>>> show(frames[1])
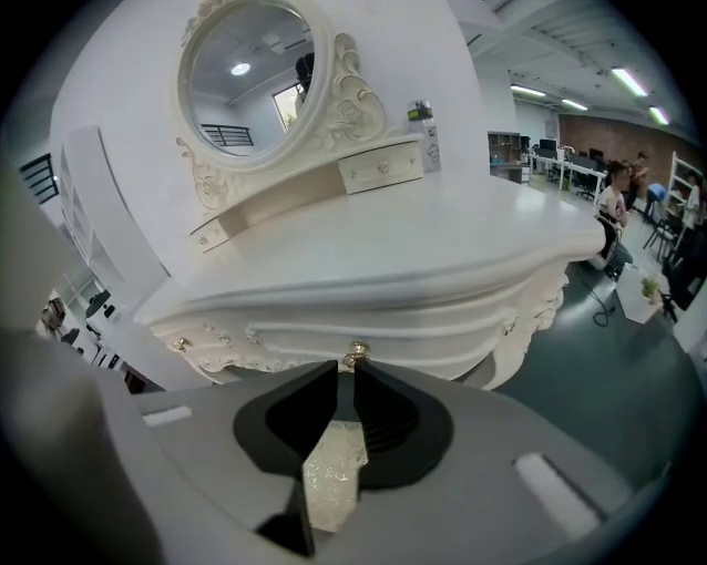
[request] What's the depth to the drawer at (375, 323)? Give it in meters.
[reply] 0.137 m
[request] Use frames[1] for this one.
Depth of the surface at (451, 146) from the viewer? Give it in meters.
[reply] 0.326 m
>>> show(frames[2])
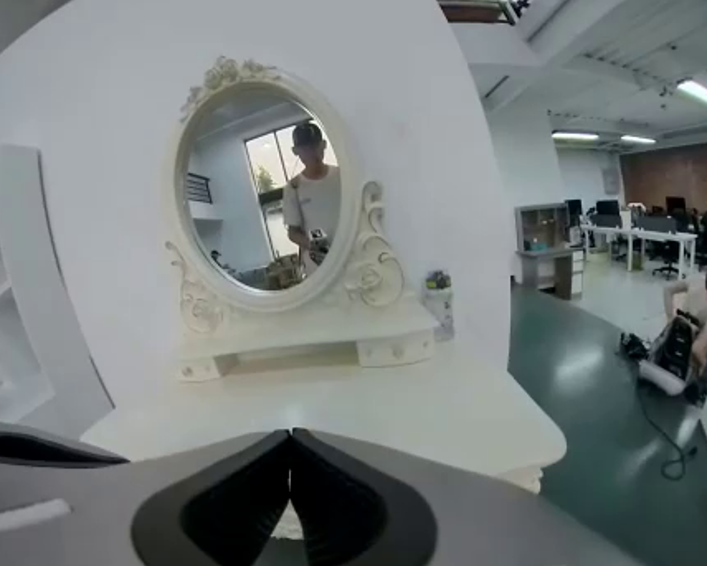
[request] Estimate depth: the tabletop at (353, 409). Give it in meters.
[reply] 0.421 m
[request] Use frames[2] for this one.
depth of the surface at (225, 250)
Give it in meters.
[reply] 0.654 m
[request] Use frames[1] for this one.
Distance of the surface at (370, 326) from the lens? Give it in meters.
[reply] 0.140 m
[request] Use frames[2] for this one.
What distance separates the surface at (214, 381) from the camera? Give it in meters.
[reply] 0.570 m
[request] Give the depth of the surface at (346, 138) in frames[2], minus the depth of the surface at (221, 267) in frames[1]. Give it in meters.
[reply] 0.324 m
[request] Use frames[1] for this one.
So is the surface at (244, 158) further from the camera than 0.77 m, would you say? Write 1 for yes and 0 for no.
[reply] 0
